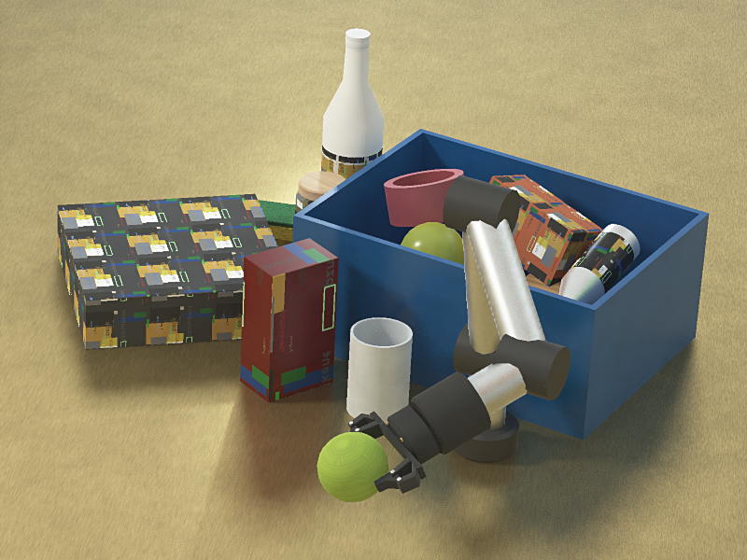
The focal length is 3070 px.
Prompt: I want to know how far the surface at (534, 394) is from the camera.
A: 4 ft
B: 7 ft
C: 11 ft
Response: C: 11 ft

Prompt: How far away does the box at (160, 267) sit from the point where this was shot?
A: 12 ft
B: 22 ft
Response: A: 12 ft

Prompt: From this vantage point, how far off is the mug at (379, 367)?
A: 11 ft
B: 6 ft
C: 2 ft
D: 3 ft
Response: A: 11 ft

